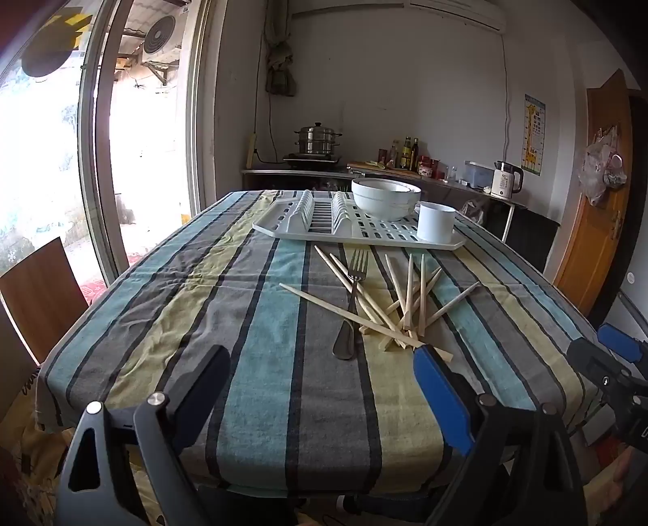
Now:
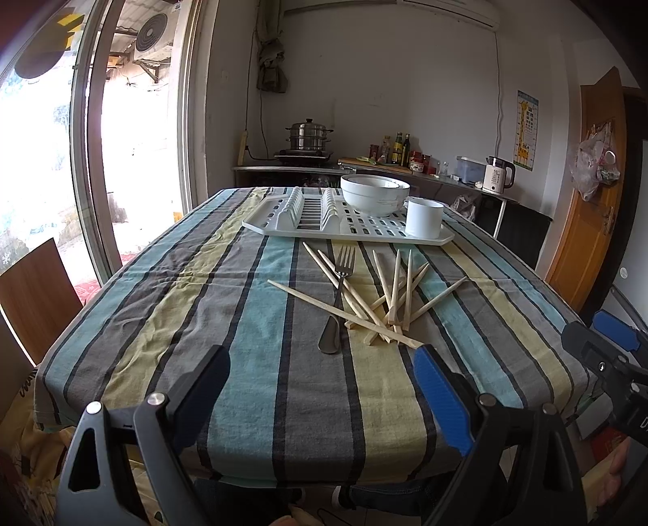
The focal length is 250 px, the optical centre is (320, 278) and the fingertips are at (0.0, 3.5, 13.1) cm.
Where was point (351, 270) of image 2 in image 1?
[364, 274]
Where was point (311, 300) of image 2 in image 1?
[324, 305]
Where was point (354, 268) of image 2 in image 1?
[368, 272]
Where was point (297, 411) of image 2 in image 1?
[312, 419]
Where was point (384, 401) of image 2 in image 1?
[401, 408]
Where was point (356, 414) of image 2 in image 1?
[372, 422]
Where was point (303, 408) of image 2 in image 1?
[318, 416]
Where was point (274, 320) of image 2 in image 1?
[287, 324]
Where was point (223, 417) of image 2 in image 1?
[234, 425]
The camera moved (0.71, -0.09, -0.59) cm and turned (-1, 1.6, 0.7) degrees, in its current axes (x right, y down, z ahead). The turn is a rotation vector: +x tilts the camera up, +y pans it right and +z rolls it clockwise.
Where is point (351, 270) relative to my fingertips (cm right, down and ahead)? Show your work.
In image 1: (364, 274)
Lens distortion: small
Corrected for the turn = (364, 274) rotated by (1, -1.6, -0.7) degrees = (357, 269)
Parallax in x = 357 - 351 = 6 px, too small to triangulate
Estimated depth ≈ 31.6 cm
Right of the camera = (x - centre x) * depth / focal length = (351 - 320) * 31.6 / 250 = 3.9 cm
Down from the camera = (y - centre y) * depth / focal length = (270 - 278) * 31.6 / 250 = -1.0 cm
Offset = (right, down, depth) - fingertips = (3.9, -1.0, 31.6) - (0.0, 3.5, 13.1) = (3.9, -4.5, 18.5) cm
If I closed now, would that point be between the fingertips? no
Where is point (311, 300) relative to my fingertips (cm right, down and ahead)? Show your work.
In image 1: (324, 305)
Lens distortion: small
Corrected for the turn = (324, 305) rotated by (1, -1.6, -0.7) degrees = (317, 301)
Parallax in x = 317 - 311 = 6 px, too small to triangulate
Estimated depth ≈ 25.4 cm
Right of the camera = (x - centre x) * depth / focal length = (311 - 320) * 25.4 / 250 = -0.9 cm
Down from the camera = (y - centre y) * depth / focal length = (300 - 278) * 25.4 / 250 = 2.2 cm
Offset = (right, down, depth) - fingertips = (-0.9, 2.2, 25.4) - (0.0, 3.5, 13.1) = (-0.9, -1.3, 12.3) cm
If I closed now, would that point be between the fingertips? no
